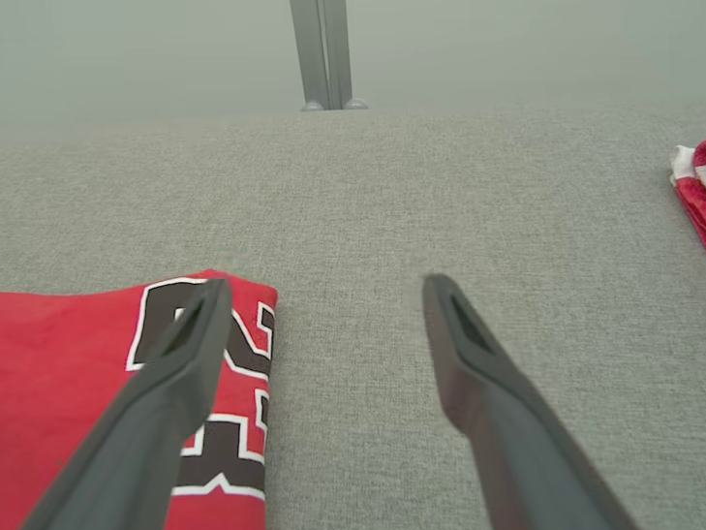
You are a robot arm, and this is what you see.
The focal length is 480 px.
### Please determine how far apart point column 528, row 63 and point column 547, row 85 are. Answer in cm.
It's about 4.5 centimeters.

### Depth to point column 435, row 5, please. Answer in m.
0.631 meters.

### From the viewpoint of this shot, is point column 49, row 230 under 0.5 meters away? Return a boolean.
True

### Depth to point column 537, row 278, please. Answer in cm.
The camera is 26.3 centimeters from point column 537, row 278.

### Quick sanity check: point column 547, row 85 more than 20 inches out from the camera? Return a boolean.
True

